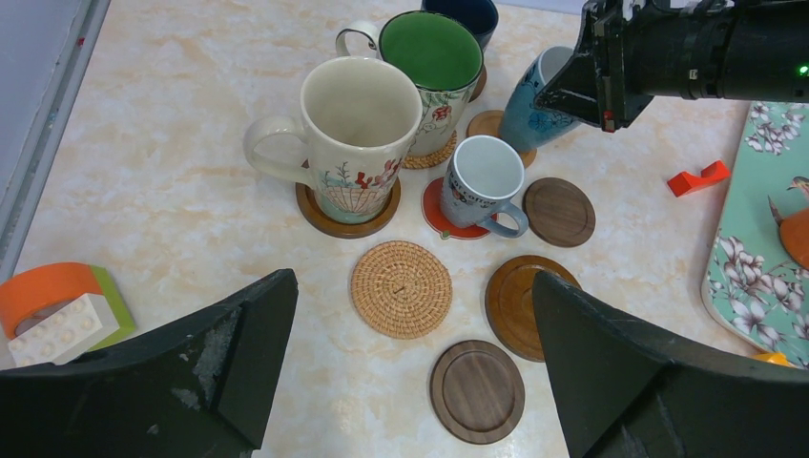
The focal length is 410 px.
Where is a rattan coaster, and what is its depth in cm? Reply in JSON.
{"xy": [400, 277], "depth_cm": 40.8}
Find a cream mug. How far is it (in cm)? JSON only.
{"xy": [355, 128], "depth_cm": 38.6}
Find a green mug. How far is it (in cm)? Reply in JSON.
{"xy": [425, 43], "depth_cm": 42.4}
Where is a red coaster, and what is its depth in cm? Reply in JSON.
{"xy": [436, 219], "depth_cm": 44.6}
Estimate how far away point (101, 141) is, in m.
0.41
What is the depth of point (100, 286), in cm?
33.2
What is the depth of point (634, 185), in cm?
52.5
